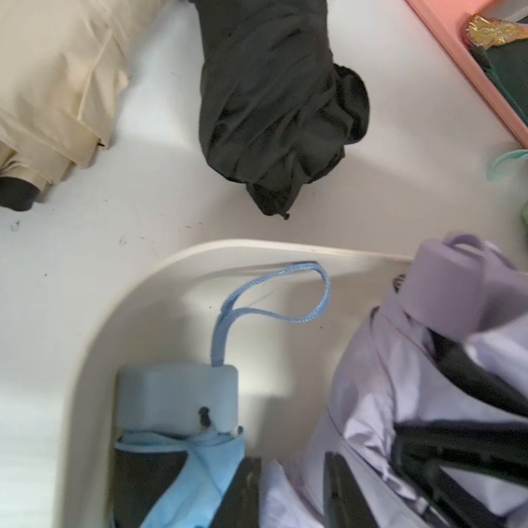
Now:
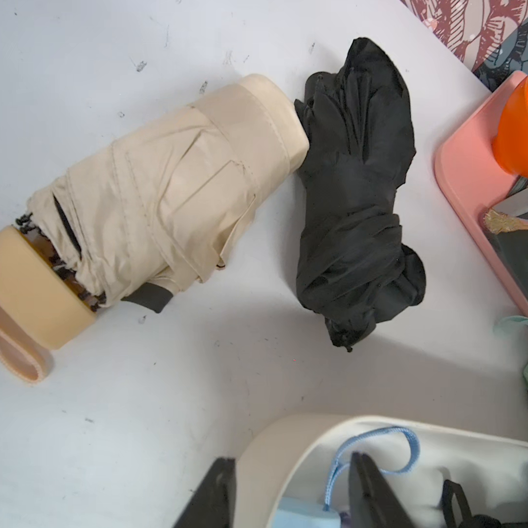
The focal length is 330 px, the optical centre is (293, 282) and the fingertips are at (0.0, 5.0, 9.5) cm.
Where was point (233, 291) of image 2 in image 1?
[132, 175]
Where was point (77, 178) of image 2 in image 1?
out of view
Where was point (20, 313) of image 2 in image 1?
out of view
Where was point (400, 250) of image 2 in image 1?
[328, 69]
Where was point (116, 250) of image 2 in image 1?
out of view
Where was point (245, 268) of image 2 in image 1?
[142, 143]
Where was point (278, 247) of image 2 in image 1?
[183, 109]
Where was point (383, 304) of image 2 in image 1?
[309, 146]
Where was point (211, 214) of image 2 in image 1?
[37, 58]
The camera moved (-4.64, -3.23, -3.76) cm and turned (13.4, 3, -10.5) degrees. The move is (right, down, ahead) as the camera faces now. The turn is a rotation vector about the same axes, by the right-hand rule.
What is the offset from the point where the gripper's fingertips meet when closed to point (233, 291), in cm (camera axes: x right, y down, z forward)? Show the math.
In image 1: (132, 175)
Lens distortion: small
With the camera's turn undone = (132, 175) rotated by (-13.4, -3, 10.5) degrees = (135, 226)
Disparity in x = 135 - 233 = -98 px
Pixels from centre = 135 - 293 = -158 px
Depth = (focal length * move right - pixels from centre * move ahead) / disparity = (330 * (-4.64) - (-158) * (-3.76)) / (-98) = (-1531.2 - 594.08) / (-98) = -2125.28 / (-98) = 21.7 cm
Right of the camera = (x - centre x) * depth / focal length = (233 - 293) * 21.7 / 330 = -3.9 cm
Down from the camera = (y - centre y) * depth / focal length = (291 - 282) * 21.7 / 330 = 0.6 cm
From the fingertips = (right, down, depth) - fingertips = (-3.9, 0.6, 21.7) - (0.0, 5.0, 9.5) = (-3.9, -4.4, 12.2) cm
If I closed now, would that point be between the fingertips? no
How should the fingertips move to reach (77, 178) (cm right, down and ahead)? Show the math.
In image 1: out of view, so can't triangulate
Depth by eye ≈ 15.4 cm
Right of the camera ≈ -10.1 cm
Down from the camera ≈ -4.6 cm
From the fingertips = (right, down, depth) - fingertips = (-10.1, -4.6, 15.4) - (0.0, 5.0, 9.5) = (-10.1, -9.6, 5.9) cm
If I closed now, would that point be between the fingertips? no
